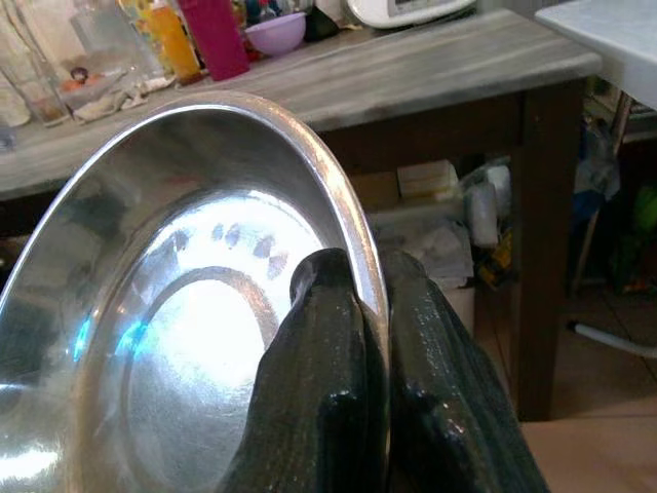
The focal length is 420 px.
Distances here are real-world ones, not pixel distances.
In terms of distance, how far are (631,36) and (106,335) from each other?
0.537m

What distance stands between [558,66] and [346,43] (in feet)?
1.550

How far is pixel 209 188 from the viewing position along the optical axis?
15.7 cm

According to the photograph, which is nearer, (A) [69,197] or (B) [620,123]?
(A) [69,197]

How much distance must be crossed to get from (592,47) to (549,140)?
4.89 inches

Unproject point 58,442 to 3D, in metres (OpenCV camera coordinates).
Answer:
(-0.101, 0.075, 0.154)

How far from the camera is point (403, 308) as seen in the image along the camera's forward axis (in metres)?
0.072

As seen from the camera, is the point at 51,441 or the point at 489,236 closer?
the point at 51,441

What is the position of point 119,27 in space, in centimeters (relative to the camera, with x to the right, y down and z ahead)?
(-52.2, -53.1, 103.8)

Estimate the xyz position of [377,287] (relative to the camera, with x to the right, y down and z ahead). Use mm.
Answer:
(9, 8, 75)

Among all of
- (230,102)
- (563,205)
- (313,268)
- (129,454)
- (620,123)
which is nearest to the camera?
(313,268)

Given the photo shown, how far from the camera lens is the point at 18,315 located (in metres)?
0.156

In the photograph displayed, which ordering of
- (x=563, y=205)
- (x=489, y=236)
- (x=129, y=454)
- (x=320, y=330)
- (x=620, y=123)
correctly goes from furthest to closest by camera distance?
1. (x=489, y=236)
2. (x=620, y=123)
3. (x=563, y=205)
4. (x=129, y=454)
5. (x=320, y=330)

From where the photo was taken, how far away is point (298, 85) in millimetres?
608

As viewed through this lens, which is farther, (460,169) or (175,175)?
(460,169)

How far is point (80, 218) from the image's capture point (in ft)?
0.525

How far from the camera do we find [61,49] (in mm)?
1089

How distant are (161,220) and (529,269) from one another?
1.845 ft

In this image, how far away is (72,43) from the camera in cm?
107.6

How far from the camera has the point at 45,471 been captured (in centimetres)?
14.9

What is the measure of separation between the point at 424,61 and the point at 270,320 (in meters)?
0.510

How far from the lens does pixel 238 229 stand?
15.1 centimetres

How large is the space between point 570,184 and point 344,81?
1.028 ft
